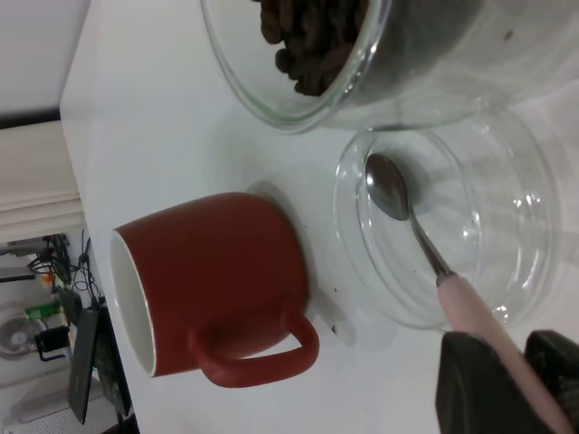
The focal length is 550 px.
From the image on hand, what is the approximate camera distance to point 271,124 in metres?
0.14

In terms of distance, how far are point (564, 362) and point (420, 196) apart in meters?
0.11

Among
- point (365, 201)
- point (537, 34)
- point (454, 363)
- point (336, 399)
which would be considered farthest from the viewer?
point (336, 399)

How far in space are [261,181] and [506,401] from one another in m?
0.24

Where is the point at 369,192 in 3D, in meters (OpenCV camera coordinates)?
(0.036, -0.013, 0.234)

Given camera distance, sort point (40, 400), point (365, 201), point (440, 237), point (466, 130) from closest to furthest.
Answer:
point (466, 130) → point (440, 237) → point (365, 201) → point (40, 400)

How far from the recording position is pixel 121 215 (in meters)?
0.66

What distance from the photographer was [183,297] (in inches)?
10.12

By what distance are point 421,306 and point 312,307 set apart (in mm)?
89

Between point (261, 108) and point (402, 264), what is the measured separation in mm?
112

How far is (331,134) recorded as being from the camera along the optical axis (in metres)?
0.25

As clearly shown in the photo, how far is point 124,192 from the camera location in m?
0.62

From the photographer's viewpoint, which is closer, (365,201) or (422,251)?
(422,251)

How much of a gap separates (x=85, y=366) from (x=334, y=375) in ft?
3.87

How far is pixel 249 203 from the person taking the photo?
299mm

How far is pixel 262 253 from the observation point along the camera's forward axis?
28.0 cm

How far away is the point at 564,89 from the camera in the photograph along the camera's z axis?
0.508 ft

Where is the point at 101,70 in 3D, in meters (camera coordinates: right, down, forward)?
(-0.193, -0.161, 0.586)

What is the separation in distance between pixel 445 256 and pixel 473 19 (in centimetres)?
10.6

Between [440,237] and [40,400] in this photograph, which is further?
[40,400]

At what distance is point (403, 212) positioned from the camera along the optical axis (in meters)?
0.21

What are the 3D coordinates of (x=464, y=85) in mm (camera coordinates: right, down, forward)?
(59, -45, 181)

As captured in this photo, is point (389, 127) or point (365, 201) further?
point (365, 201)
